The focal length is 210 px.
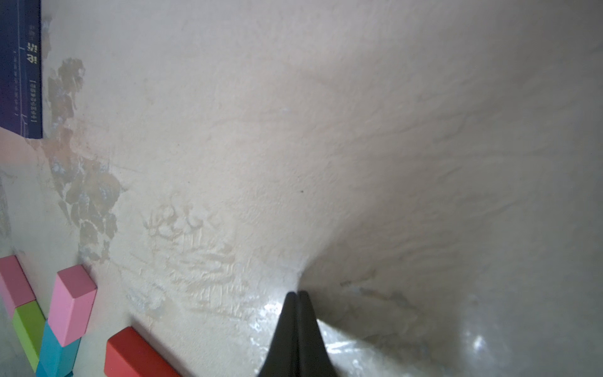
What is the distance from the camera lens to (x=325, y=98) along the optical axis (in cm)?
8.6

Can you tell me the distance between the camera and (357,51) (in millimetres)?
79

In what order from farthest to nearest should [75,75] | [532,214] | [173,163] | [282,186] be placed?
1. [75,75]
2. [173,163]
3. [282,186]
4. [532,214]

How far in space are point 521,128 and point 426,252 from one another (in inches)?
1.80

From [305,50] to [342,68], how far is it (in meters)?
0.02

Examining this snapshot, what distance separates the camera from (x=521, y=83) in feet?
0.20

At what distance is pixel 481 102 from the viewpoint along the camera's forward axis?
0.218ft

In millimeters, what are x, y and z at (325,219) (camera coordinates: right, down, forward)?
(12, 13, 91)

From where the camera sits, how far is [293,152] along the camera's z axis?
3.69 inches

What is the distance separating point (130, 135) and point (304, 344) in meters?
0.15

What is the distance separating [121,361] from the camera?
0.14 m

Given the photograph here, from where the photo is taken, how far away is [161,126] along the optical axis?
0.13 metres

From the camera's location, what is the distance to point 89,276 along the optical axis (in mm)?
179

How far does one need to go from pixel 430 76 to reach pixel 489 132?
0.081ft

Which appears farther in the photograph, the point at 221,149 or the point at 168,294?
the point at 168,294

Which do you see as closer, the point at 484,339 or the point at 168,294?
the point at 484,339

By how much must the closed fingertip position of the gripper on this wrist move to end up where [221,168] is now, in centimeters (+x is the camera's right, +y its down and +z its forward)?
(-4.1, -6.0, 1.5)

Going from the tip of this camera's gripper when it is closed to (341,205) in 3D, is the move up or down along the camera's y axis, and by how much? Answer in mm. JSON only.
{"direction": "up", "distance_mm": 43}

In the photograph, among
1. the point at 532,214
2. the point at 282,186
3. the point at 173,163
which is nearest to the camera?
the point at 532,214

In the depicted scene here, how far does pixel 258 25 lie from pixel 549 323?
0.478ft

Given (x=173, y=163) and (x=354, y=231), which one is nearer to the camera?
(x=354, y=231)

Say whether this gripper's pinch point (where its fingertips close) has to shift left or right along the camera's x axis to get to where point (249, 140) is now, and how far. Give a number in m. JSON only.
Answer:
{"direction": "left", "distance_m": 0.024}

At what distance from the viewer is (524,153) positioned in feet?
0.21

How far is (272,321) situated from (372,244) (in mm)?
65

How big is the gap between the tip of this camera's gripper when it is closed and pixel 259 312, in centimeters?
2.8

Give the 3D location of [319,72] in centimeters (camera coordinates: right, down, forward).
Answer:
(0.9, -4.3, 8.6)

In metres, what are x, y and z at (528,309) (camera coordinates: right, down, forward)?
(0.073, 0.036, 0.067)
